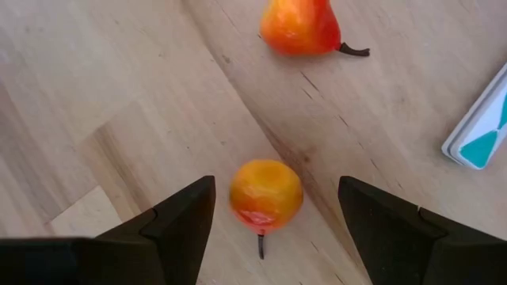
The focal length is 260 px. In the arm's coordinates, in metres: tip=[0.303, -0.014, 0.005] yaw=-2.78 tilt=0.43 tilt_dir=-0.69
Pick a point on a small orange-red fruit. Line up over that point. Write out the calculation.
Small orange-red fruit: pixel (266, 195)
Spot straight below the gripper: (279, 189)
Error right in the image ≈ -0.004 m
Error up in the image ≈ -0.002 m
Image right, in the arm's axes = (cos(yaw), sin(yaw)) = (cos(-2.78), sin(-2.78)) = (-0.935, -0.354)
Image up, in the arm's axes = (-sin(yaw), cos(yaw)) = (0.354, -0.935)
Move = error right × image right + error up × image up = -0.004 × (-0.935, -0.354) + (-0.002) × (0.354, -0.935) = (0.003, 0.003) m
Goal = tip + move = (0.303, -0.014) + (0.003, 0.003) = (0.306, -0.011) m
Length of the move = √(0.003² + 0.003²) = 0.004 m
Lined up already (within 0.02 m)? 0.004 < 0.02, so yes
